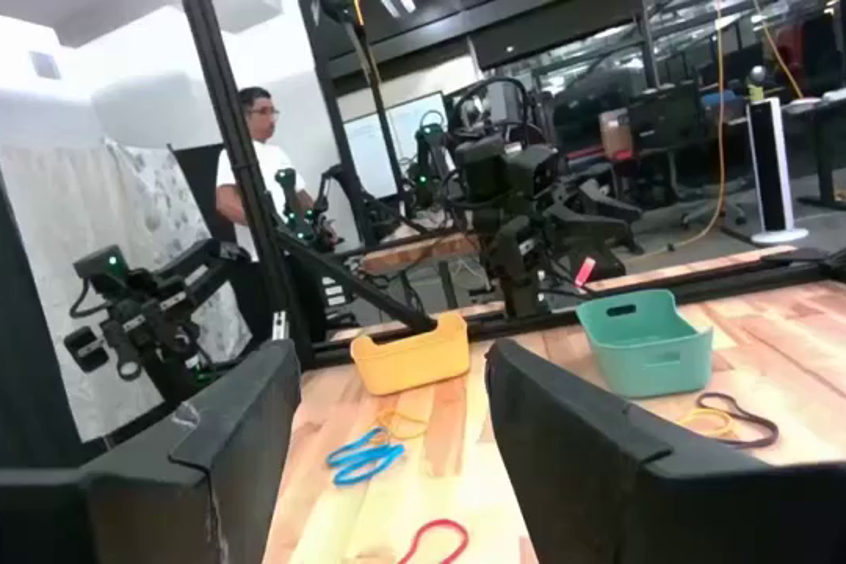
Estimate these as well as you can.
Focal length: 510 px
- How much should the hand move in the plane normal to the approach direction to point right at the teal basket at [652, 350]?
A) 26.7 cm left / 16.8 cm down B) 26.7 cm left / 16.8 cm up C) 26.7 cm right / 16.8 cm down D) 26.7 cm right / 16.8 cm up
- C
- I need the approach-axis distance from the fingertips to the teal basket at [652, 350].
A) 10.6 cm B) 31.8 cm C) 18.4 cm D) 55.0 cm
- B
